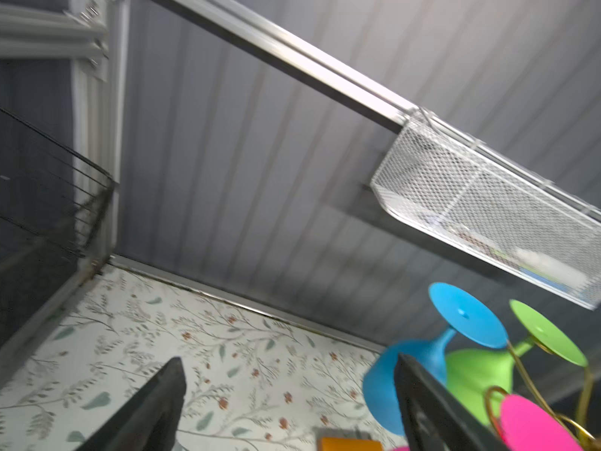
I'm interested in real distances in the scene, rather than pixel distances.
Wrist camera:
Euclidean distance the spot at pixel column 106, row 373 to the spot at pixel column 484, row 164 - 575 mm
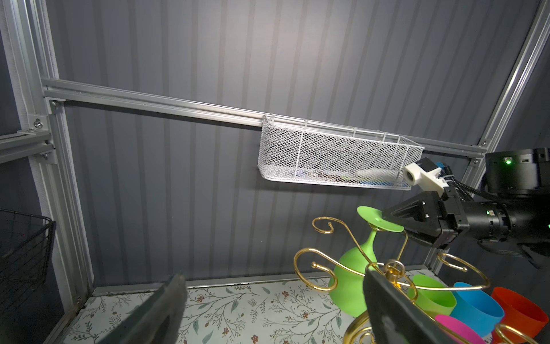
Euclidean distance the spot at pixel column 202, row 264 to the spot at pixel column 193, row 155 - 317 mm
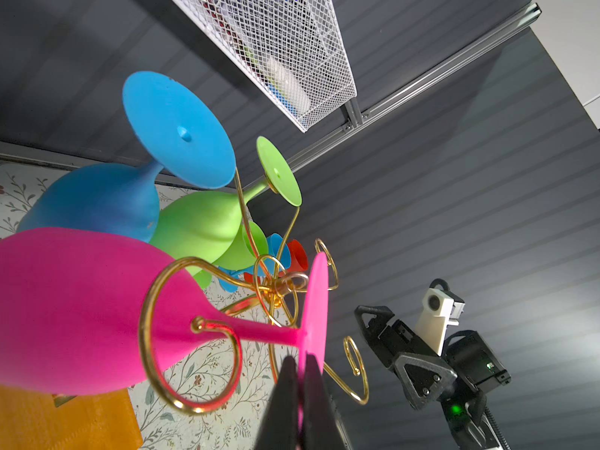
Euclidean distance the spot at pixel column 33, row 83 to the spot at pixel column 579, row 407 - 1243 mm
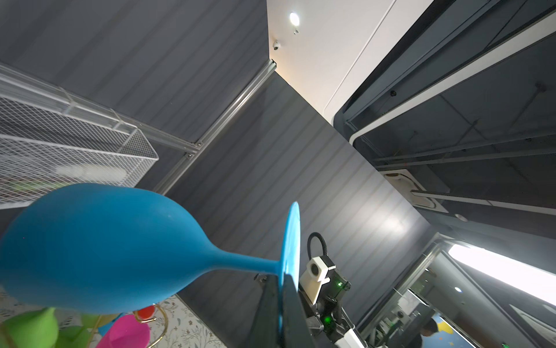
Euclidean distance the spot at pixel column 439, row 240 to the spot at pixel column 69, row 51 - 1221 mm
